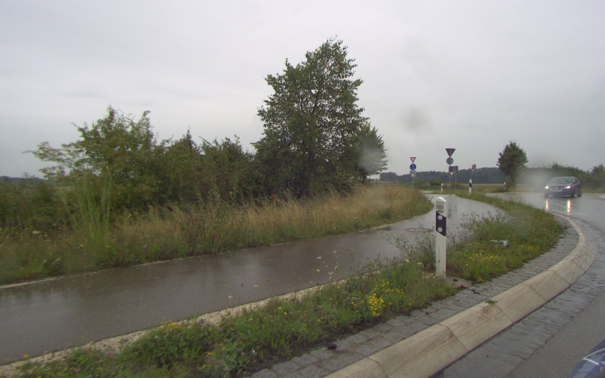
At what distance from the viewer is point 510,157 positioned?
144 ft

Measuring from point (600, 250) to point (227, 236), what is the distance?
7.15m

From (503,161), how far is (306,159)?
39811 mm

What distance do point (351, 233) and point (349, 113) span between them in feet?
20.8

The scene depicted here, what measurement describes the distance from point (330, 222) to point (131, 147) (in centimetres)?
608

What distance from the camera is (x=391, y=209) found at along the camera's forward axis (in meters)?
11.3

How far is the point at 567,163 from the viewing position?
46149 millimetres

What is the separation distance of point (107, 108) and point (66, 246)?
21.6 feet

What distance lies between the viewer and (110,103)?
417 inches

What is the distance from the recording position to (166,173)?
35.7 ft

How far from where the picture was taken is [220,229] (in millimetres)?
7409

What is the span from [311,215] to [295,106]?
4.15 meters

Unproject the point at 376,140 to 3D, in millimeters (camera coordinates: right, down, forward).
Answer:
(6669, -4217, 32594)

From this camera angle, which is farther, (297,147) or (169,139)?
(297,147)

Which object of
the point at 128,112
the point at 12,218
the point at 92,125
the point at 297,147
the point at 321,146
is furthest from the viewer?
the point at 321,146

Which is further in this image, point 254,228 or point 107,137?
point 107,137

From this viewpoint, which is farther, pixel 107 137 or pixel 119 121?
pixel 119 121

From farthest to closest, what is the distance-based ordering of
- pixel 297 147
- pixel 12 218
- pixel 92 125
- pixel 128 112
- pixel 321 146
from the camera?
pixel 321 146
pixel 297 147
pixel 128 112
pixel 92 125
pixel 12 218

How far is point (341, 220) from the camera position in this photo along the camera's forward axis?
8.98 metres

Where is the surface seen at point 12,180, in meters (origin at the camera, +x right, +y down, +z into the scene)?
(-6.99, -0.19, 8.76)

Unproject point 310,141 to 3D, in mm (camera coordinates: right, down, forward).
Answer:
(279, -1593, 12643)

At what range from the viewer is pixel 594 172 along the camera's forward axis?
4695 cm

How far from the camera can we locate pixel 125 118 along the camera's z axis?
1130 centimetres
